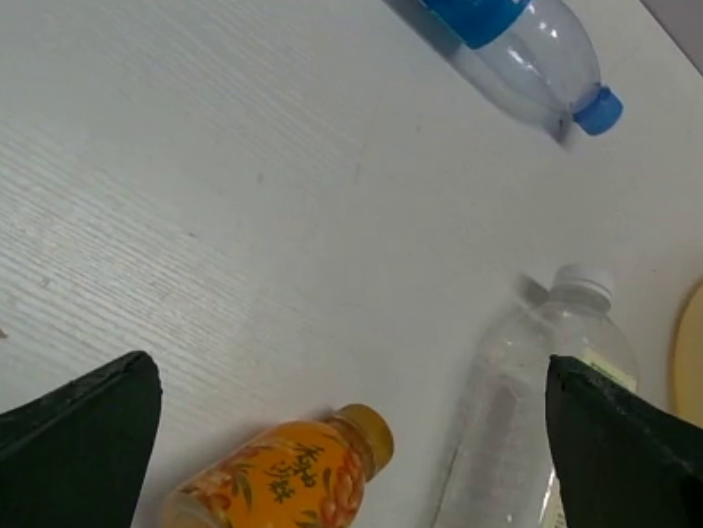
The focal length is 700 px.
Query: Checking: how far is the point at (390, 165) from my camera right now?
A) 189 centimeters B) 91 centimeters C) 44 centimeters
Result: C)
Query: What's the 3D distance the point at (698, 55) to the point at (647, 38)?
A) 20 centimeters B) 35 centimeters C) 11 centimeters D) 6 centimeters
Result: D)
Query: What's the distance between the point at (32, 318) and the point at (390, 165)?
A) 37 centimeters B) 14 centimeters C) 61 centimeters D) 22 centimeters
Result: D)
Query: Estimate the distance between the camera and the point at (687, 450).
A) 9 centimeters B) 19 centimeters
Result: A)
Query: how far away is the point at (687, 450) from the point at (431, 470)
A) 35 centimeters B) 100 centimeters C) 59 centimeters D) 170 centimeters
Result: A)
